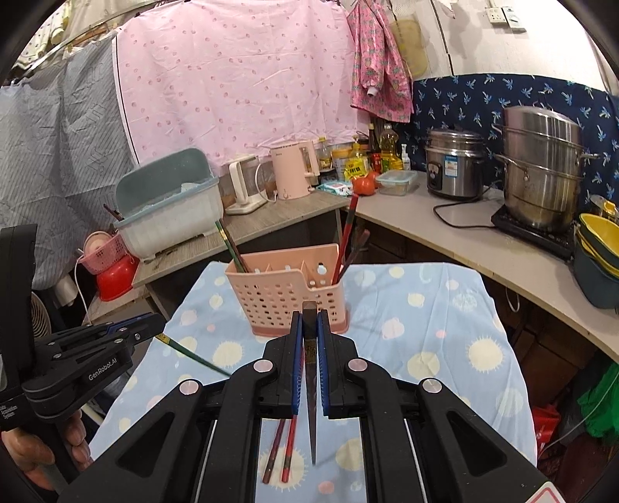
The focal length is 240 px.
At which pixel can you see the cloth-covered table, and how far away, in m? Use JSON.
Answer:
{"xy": [445, 310], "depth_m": 0.381}

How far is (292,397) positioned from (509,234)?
73.7cm

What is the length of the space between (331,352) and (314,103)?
1227 mm

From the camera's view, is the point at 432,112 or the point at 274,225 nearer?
the point at 274,225

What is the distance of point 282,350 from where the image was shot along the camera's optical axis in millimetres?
88

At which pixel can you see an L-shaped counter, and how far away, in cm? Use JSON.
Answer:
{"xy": [429, 235], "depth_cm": 58.8}

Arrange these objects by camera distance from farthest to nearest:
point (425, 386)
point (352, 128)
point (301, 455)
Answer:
point (352, 128)
point (301, 455)
point (425, 386)

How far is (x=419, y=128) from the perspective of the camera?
1.030 metres

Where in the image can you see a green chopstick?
[193, 356]

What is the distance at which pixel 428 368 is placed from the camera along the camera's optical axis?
0.300 meters

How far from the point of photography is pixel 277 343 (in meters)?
0.095

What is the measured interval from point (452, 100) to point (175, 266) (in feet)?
4.176

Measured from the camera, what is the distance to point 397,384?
6.8 cm

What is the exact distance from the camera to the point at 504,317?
47.7 centimetres

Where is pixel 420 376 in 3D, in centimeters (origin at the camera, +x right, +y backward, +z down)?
(15.8, -29.3, 16.7)

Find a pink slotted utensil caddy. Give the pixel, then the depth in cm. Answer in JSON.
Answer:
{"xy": [286, 298], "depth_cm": 37.4}

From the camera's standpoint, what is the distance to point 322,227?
3.428ft

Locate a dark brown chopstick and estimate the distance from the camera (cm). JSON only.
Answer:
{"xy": [310, 348], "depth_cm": 11.5}

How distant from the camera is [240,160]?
0.837 m

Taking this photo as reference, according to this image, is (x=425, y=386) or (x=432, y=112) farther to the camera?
(x=432, y=112)

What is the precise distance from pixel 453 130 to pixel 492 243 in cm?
46.0

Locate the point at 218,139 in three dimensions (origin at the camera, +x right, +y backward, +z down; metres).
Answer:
(-0.387, -0.857, -0.502)
